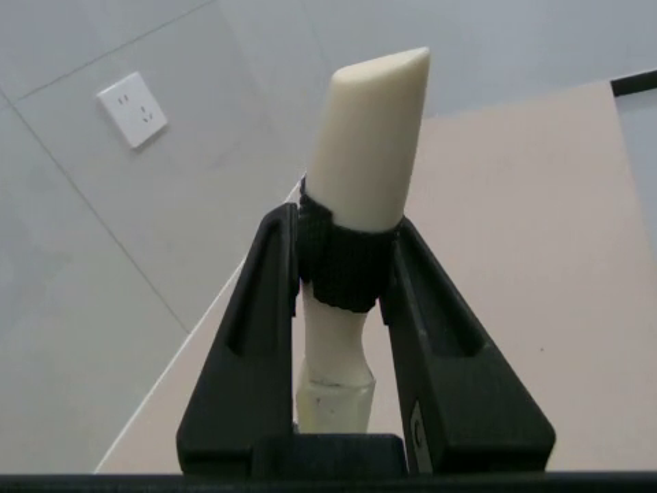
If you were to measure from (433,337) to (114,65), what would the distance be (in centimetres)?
72.1

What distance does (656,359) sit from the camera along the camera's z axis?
392 mm

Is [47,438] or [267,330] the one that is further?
[47,438]

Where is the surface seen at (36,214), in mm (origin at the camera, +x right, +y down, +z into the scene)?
(-353, -39, 518)

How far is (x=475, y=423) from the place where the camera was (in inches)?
2.49

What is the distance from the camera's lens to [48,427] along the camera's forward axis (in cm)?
49.2

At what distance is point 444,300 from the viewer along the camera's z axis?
0.085 meters

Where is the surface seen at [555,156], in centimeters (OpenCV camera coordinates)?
(36.6, -14.5, 73.6)

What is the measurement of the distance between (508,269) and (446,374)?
1.730 ft

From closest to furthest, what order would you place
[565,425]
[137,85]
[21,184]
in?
[565,425] < [21,184] < [137,85]

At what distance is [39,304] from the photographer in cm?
50.5

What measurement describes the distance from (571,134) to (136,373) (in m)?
0.789

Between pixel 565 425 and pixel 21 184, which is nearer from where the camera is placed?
pixel 565 425

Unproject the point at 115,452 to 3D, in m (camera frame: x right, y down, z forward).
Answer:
(-0.274, 0.266, 0.553)

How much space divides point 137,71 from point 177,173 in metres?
0.166

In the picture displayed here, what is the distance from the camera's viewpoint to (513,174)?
2.394 ft

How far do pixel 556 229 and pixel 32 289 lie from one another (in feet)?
2.133

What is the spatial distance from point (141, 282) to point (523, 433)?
647mm

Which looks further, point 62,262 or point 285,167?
point 285,167

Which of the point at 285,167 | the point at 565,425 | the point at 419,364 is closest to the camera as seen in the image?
the point at 419,364

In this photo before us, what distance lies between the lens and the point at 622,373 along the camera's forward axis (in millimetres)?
393

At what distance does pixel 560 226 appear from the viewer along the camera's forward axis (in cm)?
58.7

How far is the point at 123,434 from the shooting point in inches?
22.65
